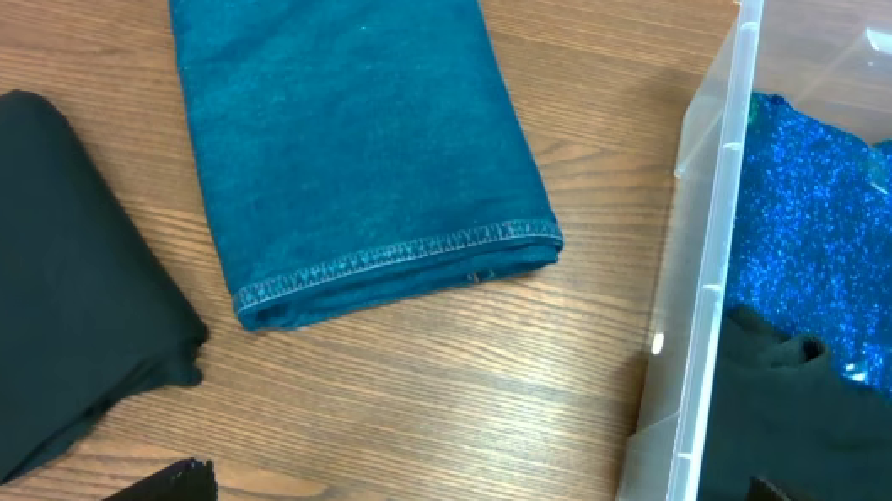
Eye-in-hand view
Q1. Toward the blue cloth at 375,189 in the image: is the container at 884,63 moved up or down?
A1. down

Q2. In the picture, would the blue cloth at 375,189 be moved right or left to get to the container at 884,63?
A2. right

